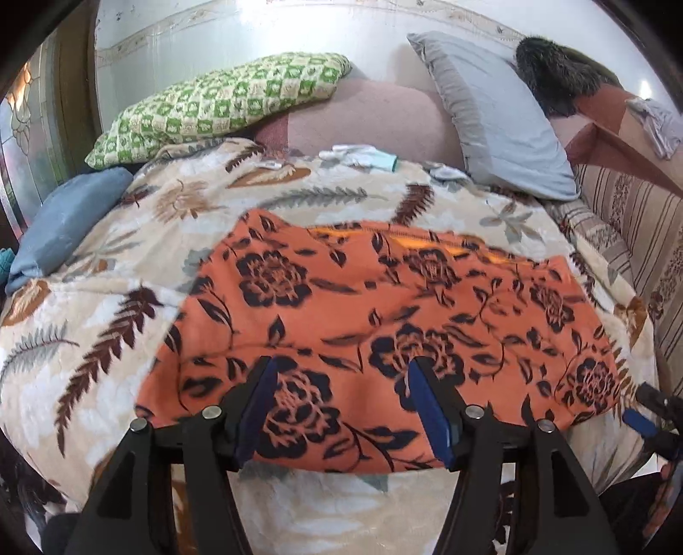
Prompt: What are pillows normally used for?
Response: They are used to support the head or body while resting or sleeping.

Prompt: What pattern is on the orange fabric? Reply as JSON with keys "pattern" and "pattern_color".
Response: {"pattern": "flowers and leaves", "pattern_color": "black"}

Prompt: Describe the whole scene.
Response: A wide-angle view shows a bed or sofa covered with a cream, leaf-patterned cloth, with a piece of printed fabric laid out in the middle. Several pillows and cushions are arranged around the back and sides. Black gripper fingers with blue pads reach in from the bottom edge.

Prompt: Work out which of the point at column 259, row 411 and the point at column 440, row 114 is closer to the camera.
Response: point at column 259, row 411

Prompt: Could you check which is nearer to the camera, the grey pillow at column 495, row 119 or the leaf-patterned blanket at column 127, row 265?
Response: leaf-patterned blanket

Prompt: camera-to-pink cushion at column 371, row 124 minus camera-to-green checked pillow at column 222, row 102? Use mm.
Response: 112

